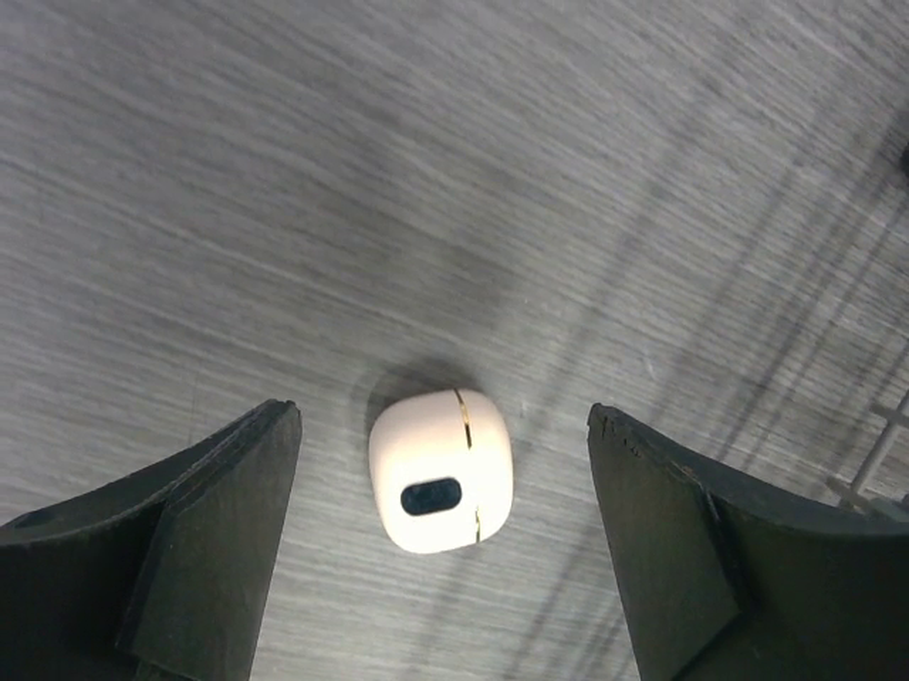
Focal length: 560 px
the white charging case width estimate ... 43 mm
